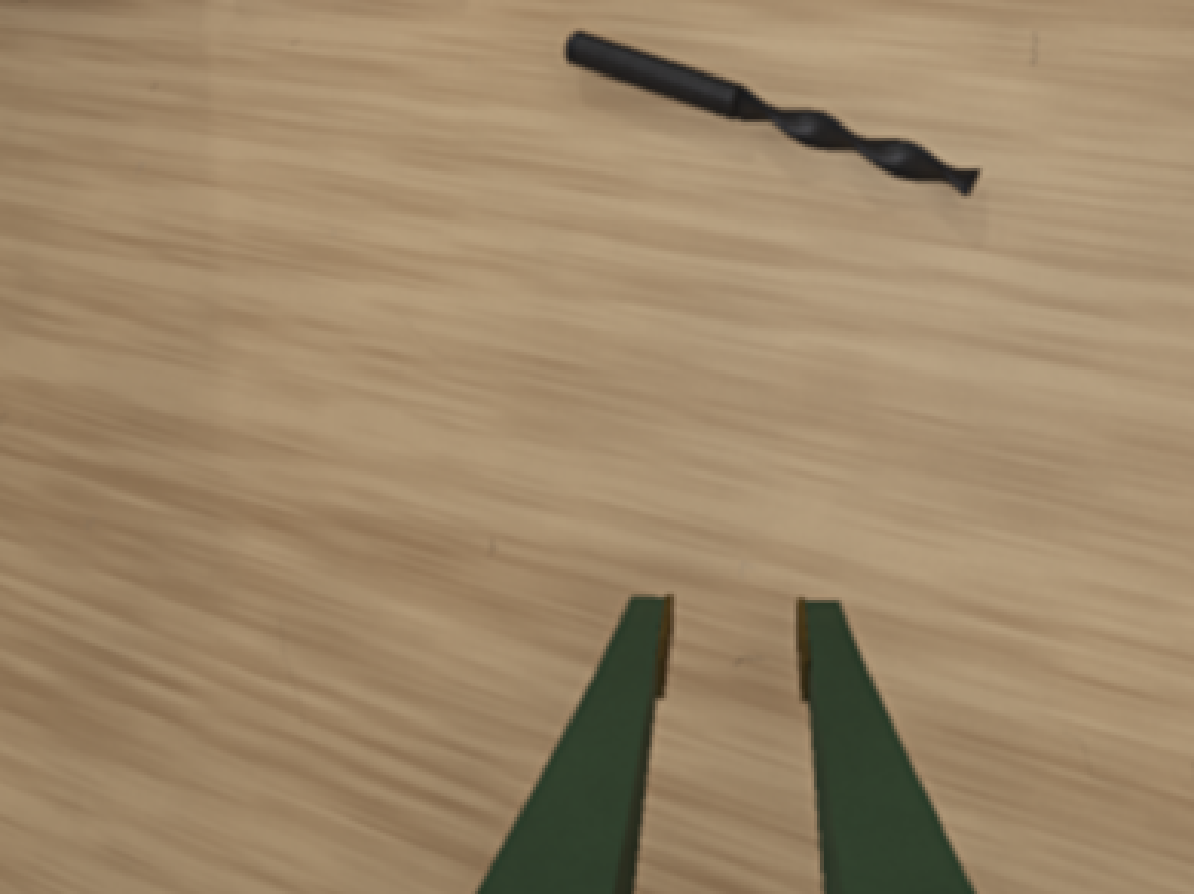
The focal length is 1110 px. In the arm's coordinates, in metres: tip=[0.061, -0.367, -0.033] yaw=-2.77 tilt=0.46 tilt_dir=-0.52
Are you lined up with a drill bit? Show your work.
Drill bit: at (754, 108)
Where the gripper would land: (785, 590)
Error right in the picture ≈ -0.006 m
Error up in the picture ≈ 0.085 m
Picture right, in the arm's axes = (cos(yaw), sin(yaw)) = (cos(-2.77), sin(-2.77)) = (-0.932, -0.363)
Picture up, in the arm's axes = (-sin(yaw), cos(yaw)) = (0.363, -0.932)
Move = error right · picture right + error up · picture up = -0.006 · (-0.932, -0.363) + 0.085 · (0.363, -0.932) = (0.036, -0.077) m
Goal = tip + move = (0.061, -0.367) + (0.036, -0.077) = (0.097, -0.444) m
Length of the move = √(0.036² + (-0.077)²) = 0.085 m
Lined up (within 0.02 m)? 0.085 ≥ 0.02, so no
